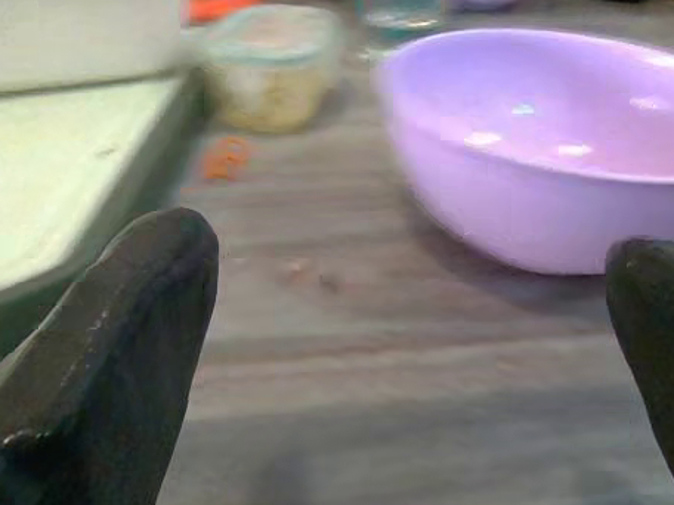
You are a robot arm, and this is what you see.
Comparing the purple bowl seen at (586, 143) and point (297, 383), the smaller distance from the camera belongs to point (297, 383).
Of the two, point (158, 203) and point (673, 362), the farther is point (158, 203).
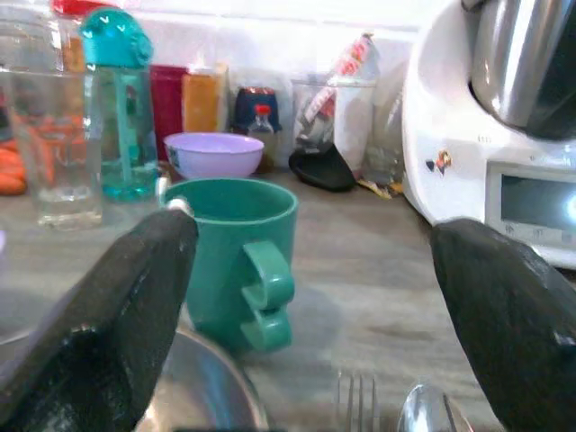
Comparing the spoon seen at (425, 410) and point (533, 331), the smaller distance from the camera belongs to point (533, 331).
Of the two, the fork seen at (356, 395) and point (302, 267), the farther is point (302, 267).
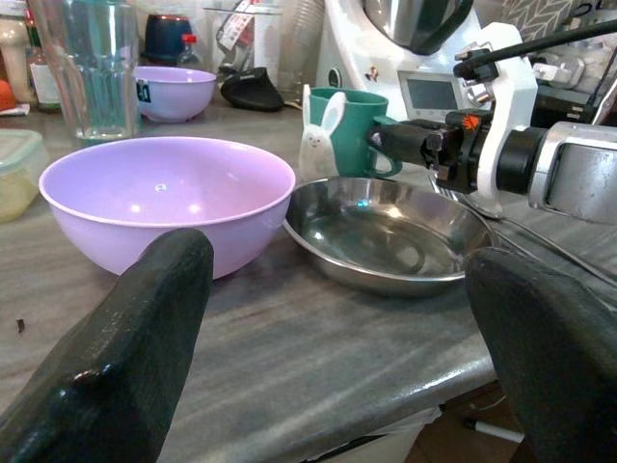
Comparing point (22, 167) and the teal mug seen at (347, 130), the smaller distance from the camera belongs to point (22, 167).
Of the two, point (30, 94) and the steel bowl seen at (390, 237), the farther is point (30, 94).
